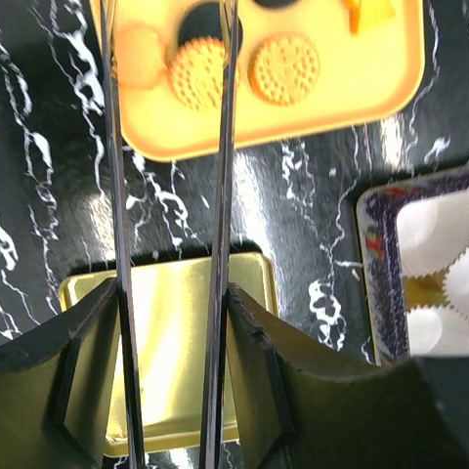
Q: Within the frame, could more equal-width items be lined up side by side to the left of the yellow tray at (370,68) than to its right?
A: yes
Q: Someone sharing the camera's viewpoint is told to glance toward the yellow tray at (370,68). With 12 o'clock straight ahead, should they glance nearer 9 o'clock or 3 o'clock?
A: 3 o'clock
